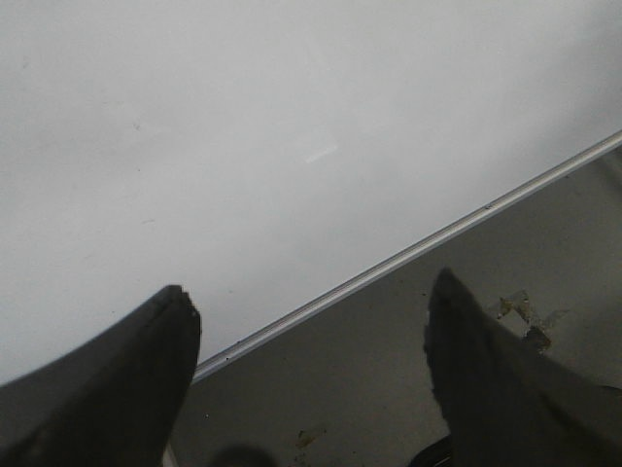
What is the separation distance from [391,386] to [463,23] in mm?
916

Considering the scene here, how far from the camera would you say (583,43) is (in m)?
0.39

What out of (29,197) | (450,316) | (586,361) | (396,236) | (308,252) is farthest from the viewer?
(586,361)

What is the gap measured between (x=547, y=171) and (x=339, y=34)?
0.912ft

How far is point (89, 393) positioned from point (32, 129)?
0.801ft

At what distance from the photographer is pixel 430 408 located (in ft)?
3.46

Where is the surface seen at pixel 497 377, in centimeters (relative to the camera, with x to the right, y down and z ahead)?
(3.2, 2.9, 8.3)

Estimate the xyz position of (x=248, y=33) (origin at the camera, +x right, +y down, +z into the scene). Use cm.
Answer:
(-3.8, -10.5, 28.3)

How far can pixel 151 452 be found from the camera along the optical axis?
3.66 inches

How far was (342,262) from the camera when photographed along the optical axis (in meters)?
0.43

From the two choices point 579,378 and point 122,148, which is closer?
point 579,378

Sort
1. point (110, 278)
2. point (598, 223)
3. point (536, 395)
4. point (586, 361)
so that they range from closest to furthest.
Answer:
1. point (536, 395)
2. point (110, 278)
3. point (586, 361)
4. point (598, 223)

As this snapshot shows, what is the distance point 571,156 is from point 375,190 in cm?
21.7

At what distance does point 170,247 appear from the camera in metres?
0.35

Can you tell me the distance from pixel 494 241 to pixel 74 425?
120.0 cm

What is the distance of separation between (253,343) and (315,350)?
722 millimetres

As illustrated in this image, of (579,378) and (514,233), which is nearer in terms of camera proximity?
(579,378)

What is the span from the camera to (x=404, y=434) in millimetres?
1041

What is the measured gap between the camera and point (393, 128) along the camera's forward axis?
0.36m

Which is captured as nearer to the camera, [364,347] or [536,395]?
[536,395]

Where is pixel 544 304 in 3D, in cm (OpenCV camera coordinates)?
(53.6, 21.2, 110.5)

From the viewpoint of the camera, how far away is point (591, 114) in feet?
1.46

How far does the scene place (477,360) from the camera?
0.295 feet
